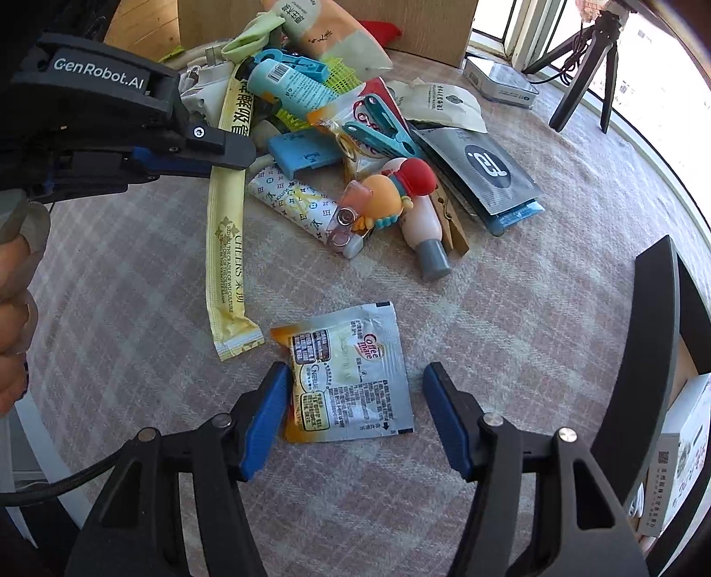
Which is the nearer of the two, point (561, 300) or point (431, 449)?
point (431, 449)

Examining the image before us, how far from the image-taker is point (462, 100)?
6.49 inches

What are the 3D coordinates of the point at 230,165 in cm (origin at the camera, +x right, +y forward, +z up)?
(-6.0, 11.0, 6.2)

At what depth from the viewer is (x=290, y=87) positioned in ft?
0.394

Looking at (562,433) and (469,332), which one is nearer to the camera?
(562,433)

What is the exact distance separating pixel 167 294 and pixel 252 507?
0.424 ft

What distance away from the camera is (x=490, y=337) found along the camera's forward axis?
0.421 feet

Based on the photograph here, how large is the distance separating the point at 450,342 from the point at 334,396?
0.061 m

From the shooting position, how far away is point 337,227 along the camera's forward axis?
134 mm

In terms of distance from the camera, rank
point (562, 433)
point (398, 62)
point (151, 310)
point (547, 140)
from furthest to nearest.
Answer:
point (398, 62) > point (547, 140) > point (151, 310) > point (562, 433)

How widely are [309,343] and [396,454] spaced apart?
2.65 inches

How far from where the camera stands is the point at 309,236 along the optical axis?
0.147m

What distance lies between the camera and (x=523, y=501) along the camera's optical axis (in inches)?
3.86

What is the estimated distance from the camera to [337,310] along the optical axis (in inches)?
5.25

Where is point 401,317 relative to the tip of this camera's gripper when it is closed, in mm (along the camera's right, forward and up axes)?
(21, 3, 26)

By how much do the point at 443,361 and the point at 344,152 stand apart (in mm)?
120

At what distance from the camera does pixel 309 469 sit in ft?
0.357

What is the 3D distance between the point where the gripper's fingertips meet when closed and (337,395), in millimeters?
17

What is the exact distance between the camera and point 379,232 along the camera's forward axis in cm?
14.7

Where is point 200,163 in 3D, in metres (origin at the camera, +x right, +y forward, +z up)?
(-0.070, 0.099, 0.060)

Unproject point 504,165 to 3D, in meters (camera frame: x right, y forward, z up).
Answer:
(0.100, 0.150, 0.088)

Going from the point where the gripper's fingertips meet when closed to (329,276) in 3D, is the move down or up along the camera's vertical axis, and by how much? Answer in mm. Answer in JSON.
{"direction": "up", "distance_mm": 46}

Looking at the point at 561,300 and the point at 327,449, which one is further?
the point at 561,300

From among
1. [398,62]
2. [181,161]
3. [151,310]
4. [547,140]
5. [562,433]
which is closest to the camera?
[562,433]

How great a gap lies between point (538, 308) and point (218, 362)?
0.584 feet

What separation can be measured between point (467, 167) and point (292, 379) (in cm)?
15.0

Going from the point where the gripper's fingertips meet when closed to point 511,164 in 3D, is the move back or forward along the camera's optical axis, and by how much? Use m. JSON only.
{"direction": "forward", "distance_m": 0.024}
